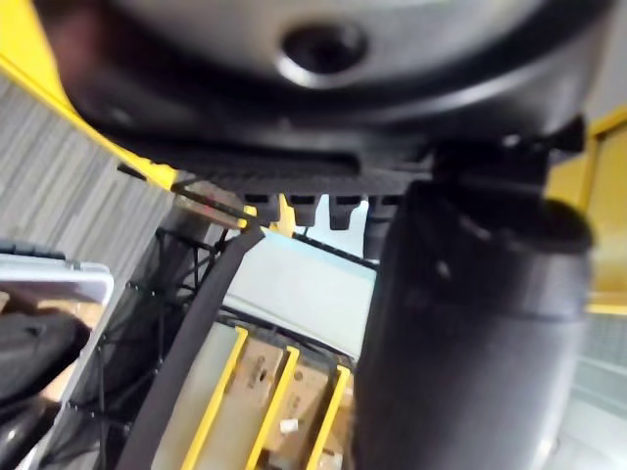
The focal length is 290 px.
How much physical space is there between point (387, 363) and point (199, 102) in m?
0.061

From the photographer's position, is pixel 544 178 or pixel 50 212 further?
pixel 50 212

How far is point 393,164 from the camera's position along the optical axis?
60 millimetres

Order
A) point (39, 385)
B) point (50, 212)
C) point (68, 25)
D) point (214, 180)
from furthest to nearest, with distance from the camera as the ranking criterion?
point (50, 212)
point (39, 385)
point (214, 180)
point (68, 25)

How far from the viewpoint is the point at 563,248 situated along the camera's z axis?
0.148 ft

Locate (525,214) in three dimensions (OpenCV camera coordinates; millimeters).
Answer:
(33, -6, 48)

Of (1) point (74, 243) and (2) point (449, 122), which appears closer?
(2) point (449, 122)

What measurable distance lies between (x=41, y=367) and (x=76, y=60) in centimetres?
51.7

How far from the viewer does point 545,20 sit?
0.042 m

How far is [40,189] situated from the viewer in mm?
906

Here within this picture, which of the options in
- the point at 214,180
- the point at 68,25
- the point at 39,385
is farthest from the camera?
the point at 39,385

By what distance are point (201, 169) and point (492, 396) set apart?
0.235 feet

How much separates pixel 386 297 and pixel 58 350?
1.761ft

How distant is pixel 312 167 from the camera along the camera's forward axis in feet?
0.213

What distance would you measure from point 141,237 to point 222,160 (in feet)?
5.848

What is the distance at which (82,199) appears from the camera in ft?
3.577

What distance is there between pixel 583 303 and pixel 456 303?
19 mm

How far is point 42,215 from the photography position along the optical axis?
3.102 feet

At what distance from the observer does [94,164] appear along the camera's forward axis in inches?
42.51

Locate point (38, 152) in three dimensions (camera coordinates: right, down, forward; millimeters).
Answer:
(-845, -290, 854)

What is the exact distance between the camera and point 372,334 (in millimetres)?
67

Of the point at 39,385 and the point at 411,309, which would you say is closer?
the point at 411,309

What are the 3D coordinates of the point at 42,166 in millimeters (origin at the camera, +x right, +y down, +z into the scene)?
(-861, -255, 884)
